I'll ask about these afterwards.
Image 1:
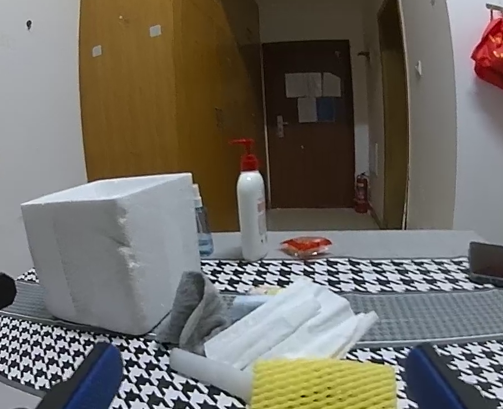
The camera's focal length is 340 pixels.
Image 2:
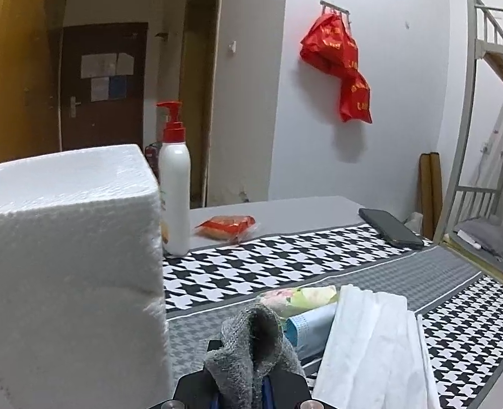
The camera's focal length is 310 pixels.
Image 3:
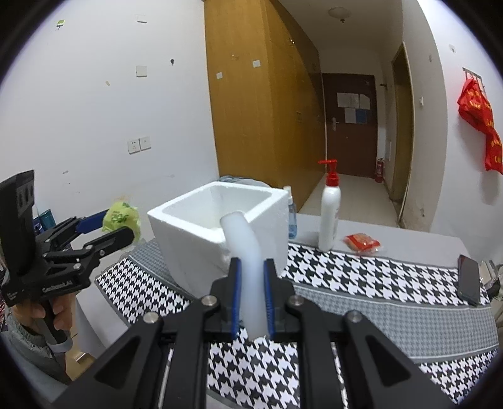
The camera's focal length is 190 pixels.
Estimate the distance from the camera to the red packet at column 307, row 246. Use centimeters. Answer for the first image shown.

55.4 cm

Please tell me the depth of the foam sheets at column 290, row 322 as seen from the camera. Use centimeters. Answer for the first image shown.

28.7 cm

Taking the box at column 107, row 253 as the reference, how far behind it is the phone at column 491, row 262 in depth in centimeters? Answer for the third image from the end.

10.2 cm

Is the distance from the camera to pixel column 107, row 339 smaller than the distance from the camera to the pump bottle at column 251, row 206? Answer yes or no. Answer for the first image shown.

yes

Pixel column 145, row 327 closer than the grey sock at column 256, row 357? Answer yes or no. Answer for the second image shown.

no

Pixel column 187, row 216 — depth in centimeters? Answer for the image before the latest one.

38.6 cm

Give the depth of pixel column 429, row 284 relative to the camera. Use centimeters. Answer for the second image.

38.3 cm

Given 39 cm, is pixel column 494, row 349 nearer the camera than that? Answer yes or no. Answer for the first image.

yes

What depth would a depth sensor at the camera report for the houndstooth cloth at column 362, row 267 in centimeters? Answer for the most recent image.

34.4 cm

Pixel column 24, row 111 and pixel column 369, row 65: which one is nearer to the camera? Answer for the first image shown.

pixel column 24, row 111

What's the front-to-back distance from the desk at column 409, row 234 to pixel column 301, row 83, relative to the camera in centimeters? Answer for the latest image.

143.4 cm

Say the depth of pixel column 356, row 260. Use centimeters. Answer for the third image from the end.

53.5 cm

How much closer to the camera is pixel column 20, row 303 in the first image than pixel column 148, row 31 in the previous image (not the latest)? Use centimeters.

279.4 cm

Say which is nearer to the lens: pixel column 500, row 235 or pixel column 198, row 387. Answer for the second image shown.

pixel column 198, row 387

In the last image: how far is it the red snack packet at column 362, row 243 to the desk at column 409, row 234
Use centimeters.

19.4 cm

